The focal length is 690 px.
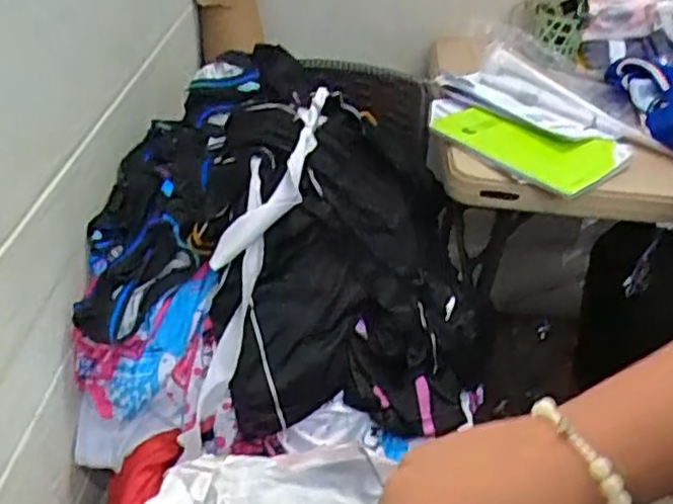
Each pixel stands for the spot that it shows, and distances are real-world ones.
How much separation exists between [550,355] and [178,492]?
1.372 m

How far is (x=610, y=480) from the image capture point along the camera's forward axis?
27.4 cm

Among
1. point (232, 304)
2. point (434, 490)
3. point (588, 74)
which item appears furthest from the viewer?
point (588, 74)

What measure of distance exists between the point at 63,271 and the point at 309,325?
285 mm

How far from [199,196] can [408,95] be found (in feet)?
1.156

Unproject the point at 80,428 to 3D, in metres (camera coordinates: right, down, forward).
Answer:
(-0.323, 0.223, 0.865)

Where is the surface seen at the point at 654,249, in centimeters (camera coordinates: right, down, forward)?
(44.9, -0.4, 97.0)

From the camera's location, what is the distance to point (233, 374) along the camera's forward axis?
770 mm

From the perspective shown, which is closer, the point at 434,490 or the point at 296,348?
the point at 434,490

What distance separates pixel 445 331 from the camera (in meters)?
0.910

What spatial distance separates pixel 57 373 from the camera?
31.05 inches

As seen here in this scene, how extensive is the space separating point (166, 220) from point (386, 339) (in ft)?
1.013

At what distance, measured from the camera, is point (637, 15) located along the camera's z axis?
1.287 meters

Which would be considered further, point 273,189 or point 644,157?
point 644,157

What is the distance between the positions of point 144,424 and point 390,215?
40.2 cm

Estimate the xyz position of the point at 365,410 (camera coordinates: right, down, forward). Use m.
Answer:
(0.036, 0.195, 0.844)

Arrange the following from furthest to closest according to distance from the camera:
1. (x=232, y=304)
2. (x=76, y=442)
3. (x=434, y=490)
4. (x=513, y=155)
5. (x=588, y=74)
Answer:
(x=588, y=74) > (x=513, y=155) > (x=76, y=442) > (x=232, y=304) > (x=434, y=490)

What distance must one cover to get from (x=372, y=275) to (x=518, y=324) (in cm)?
97.3

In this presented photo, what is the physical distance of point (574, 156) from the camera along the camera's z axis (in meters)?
0.998

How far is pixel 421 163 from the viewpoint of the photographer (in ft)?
3.425

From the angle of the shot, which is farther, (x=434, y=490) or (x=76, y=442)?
(x=76, y=442)

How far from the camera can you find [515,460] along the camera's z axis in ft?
0.949

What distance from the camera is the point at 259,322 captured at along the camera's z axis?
31.18 inches
